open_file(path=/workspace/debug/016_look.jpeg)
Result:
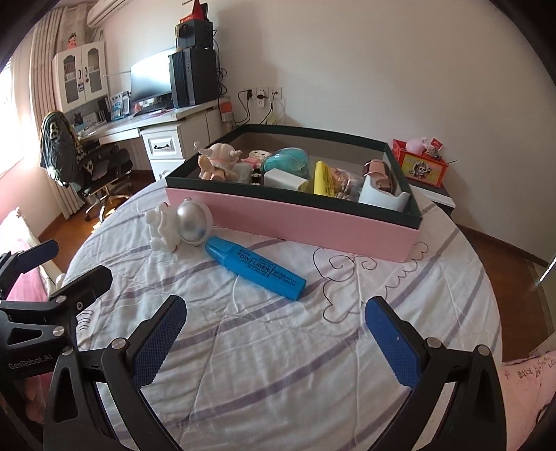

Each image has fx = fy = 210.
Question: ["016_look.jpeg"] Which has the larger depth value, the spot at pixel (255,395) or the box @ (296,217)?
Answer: The more distant is the box @ (296,217).

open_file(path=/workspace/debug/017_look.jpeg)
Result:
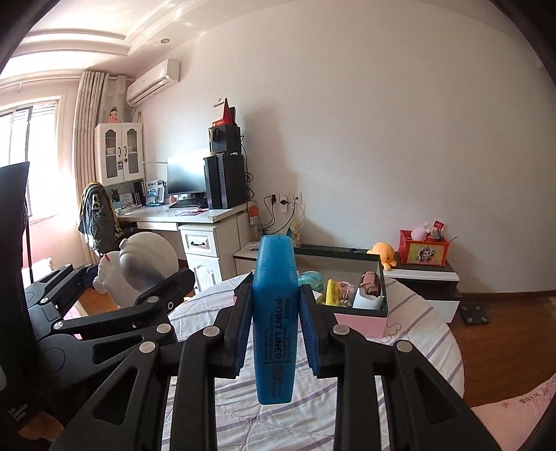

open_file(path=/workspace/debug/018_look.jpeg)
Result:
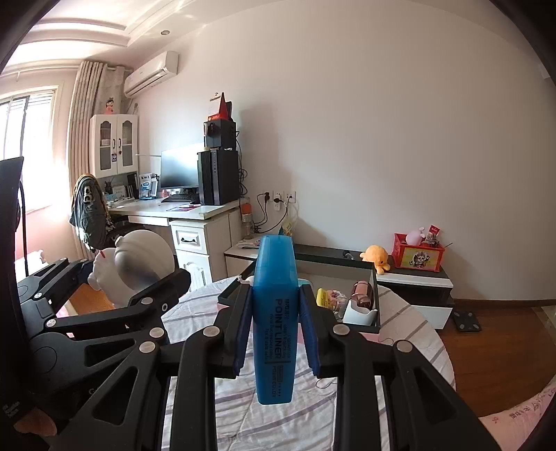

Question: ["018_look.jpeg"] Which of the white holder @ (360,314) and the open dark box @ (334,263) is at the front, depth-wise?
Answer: The nearer one is the white holder.

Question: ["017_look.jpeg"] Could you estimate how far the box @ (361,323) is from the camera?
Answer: The box @ (361,323) sits about 311 mm away.

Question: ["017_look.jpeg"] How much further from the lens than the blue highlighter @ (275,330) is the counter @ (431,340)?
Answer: About 154 mm further away.

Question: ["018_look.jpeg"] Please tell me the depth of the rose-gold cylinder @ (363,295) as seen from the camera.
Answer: Maybe 374 mm.

